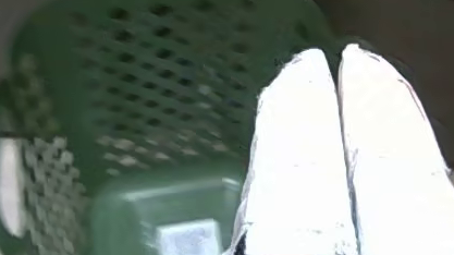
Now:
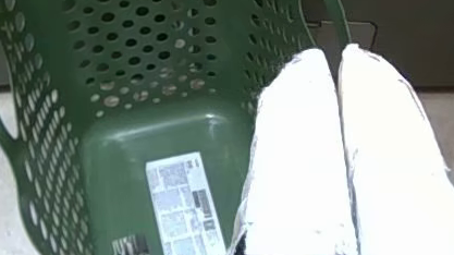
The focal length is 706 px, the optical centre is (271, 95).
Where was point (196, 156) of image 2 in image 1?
[211, 224]
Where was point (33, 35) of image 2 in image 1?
[47, 96]
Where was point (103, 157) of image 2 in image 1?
[114, 219]
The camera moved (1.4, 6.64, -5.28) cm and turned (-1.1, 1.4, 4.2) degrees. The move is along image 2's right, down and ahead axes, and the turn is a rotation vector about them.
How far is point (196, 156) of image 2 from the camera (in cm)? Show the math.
Match in image 1: (211, 224)
Lens distortion: small
With the camera's turn undone = (211, 224) rotated by (1.1, -1.4, -4.2) degrees = (203, 215)
Parallax in y = 215 − 156 = 59 px
Pixels from centre = 215 − 95 = 120 px
Depth = (focal length × move down − pixels from centre × move ahead) / parallax = (706 × 6.64 − 120 × (-5.28)) / 59 = (4687.84 − (-633.6)) / 59 = 5321.44 / 59 = 90.2 cm
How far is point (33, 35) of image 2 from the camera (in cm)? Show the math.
Match in image 1: (47, 96)
Lens distortion: small
With the camera's turn undone = (47, 96) rotated by (1.1, -1.4, -4.2) degrees = (28, 100)
Parallax in y = 100 − 35 = 65 px
Pixels from centre = 100 − 95 = 5 px
Depth = (focal length × move down − pixels from centre × move ahead) / parallax = (706 × 6.64 − 5 × (-5.28)) / 65 = (4687.84 − (-26.4)) / 65 = 4714.24 / 65 = 72.5 cm
